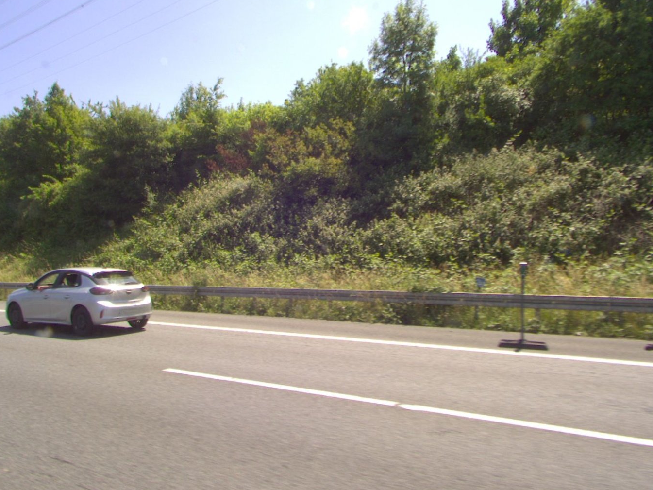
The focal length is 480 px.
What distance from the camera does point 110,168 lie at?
90.8ft

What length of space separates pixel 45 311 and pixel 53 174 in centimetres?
2662

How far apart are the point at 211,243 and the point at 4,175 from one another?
22.8 m

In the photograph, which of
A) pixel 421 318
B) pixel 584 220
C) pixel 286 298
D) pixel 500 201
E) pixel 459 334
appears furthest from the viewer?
pixel 500 201

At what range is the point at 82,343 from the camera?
28.9 feet

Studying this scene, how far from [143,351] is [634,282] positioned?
10854 millimetres

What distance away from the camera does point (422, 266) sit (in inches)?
616

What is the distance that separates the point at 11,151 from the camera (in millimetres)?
32644

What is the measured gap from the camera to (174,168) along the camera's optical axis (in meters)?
31.6

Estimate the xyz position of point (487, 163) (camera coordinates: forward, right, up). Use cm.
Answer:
(1907, 611, 298)

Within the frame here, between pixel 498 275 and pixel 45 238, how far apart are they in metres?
28.5

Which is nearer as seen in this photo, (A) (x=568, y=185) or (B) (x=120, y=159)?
(A) (x=568, y=185)

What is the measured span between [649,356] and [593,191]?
926 cm

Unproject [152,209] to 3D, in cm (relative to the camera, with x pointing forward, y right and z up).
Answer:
(2586, -972, 190)

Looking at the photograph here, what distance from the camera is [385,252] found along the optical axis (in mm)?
17051

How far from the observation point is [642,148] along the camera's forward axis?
17891 millimetres

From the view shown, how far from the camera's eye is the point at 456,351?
8.44m

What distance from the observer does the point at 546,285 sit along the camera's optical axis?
11.9m

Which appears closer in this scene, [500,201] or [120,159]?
[500,201]

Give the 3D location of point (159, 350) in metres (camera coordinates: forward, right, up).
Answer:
(8.23, -2.99, -1.81)

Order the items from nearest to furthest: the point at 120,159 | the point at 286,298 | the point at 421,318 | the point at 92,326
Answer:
the point at 92,326 → the point at 421,318 → the point at 286,298 → the point at 120,159

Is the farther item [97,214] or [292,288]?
[97,214]

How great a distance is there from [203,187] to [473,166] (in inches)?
545
